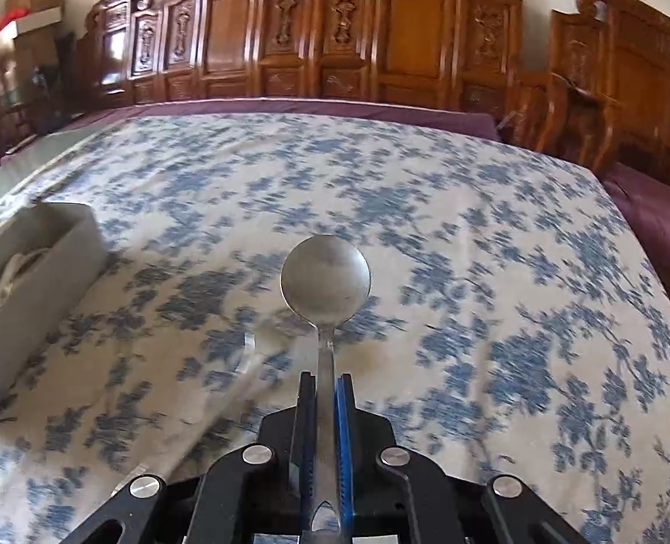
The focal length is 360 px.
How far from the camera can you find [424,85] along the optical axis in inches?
41.43

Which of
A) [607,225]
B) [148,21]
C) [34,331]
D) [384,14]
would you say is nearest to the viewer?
[34,331]

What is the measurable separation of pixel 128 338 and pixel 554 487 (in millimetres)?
285

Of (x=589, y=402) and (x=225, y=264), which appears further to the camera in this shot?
(x=225, y=264)

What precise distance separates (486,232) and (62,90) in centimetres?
210.2

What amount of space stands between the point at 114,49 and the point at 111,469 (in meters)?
1.942

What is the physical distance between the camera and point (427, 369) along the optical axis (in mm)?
206

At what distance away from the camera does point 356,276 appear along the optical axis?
0.533ft

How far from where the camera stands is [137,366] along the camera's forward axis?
0.203 m

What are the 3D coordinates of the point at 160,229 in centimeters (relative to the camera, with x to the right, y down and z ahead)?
(-17.1, -4.4, 32.4)

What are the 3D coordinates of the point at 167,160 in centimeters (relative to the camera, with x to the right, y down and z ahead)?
(-24.0, -16.5, 46.4)

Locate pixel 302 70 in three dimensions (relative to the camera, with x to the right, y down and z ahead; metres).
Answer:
(-0.110, -0.725, 1.144)

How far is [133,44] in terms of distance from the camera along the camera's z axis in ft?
4.128

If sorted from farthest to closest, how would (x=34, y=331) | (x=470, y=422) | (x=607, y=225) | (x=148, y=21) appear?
(x=148, y=21)
(x=607, y=225)
(x=34, y=331)
(x=470, y=422)

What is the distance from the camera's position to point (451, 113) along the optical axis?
101.9 cm

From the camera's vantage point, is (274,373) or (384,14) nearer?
(274,373)

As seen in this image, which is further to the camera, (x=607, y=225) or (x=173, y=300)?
(x=607, y=225)

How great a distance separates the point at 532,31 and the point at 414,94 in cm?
50.3

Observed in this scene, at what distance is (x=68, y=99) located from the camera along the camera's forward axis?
4.552ft

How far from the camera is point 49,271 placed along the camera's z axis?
213 mm

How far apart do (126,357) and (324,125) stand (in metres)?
0.468

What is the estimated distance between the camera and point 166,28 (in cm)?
119.1

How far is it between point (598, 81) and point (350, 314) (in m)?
1.294
